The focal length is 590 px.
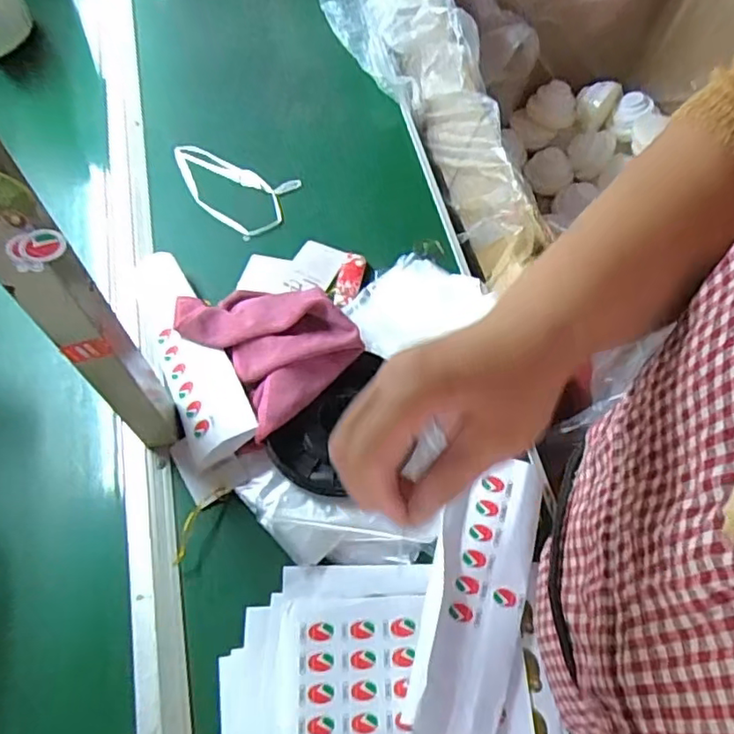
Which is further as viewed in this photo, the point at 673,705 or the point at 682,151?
the point at 682,151

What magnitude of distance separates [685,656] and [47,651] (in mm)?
488

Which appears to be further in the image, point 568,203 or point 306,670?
point 568,203

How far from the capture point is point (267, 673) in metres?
0.455

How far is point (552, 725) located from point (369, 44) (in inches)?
31.99

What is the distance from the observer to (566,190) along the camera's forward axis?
1.012 metres

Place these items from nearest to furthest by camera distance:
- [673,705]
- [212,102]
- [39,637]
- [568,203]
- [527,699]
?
1. [673,705]
2. [527,699]
3. [39,637]
4. [212,102]
5. [568,203]

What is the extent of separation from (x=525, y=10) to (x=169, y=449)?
82.9 centimetres

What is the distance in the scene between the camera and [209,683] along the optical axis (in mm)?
460

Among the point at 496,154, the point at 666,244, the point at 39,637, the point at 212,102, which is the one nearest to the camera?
the point at 666,244

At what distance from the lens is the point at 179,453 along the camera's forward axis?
553 millimetres

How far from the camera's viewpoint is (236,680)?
1.504 ft

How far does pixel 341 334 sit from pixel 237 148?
1.109 ft

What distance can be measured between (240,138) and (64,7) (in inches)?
18.63

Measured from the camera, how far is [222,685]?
1.504 feet

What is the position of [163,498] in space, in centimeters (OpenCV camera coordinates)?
(-17.7, 11.6, 52.7)

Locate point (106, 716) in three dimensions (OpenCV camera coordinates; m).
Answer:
(-0.209, 0.282, 0.478)

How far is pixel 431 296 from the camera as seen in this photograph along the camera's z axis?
0.626 metres

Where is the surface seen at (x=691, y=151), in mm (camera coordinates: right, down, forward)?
(172, -114, 311)

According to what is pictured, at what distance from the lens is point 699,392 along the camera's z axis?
252mm

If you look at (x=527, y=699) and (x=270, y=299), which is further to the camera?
(x=270, y=299)

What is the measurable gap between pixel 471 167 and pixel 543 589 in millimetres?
475

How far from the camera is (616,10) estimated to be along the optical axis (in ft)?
3.063
